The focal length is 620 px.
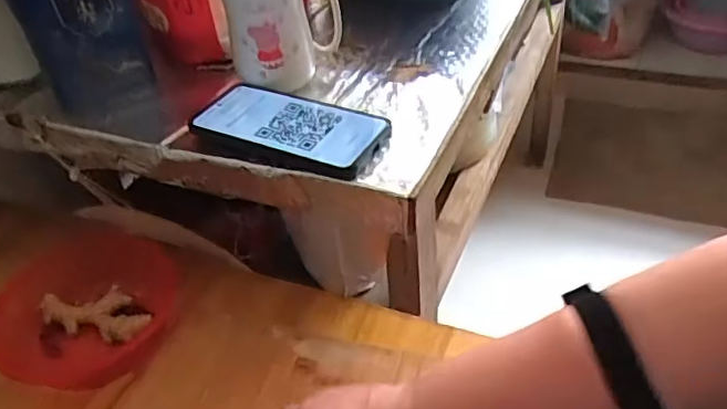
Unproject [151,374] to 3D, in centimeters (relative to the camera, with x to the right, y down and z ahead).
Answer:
(-20.3, 16.3, 59.4)

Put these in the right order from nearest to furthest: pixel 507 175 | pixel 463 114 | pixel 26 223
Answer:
1. pixel 463 114
2. pixel 26 223
3. pixel 507 175

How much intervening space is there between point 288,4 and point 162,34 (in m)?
0.178

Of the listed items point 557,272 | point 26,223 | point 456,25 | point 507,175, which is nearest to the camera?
point 456,25

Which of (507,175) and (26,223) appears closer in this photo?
(26,223)

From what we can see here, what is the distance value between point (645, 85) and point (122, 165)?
1875 millimetres

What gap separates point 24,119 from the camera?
59.6cm

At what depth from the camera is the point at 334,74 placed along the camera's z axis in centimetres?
60.9

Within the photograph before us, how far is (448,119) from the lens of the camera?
20.72 inches

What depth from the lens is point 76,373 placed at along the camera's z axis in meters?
0.604

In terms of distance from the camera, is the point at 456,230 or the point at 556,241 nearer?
the point at 456,230

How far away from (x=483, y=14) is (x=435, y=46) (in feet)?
0.299

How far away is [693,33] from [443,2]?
5.248 feet

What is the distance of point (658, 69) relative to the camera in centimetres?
199.1

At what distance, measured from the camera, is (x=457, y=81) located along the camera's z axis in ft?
1.895

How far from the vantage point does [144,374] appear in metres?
0.594

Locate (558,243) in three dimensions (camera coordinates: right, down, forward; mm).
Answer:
(463, 93, 1466)

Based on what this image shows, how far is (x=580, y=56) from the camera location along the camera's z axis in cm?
200.8

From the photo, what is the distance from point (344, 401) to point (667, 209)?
7.338 feet

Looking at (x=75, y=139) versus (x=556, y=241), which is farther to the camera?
(x=556, y=241)

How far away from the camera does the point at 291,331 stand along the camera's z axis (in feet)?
1.985

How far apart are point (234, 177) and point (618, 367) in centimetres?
32.6

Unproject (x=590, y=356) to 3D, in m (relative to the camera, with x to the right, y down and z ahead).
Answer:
(0.124, 0.083, 0.337)
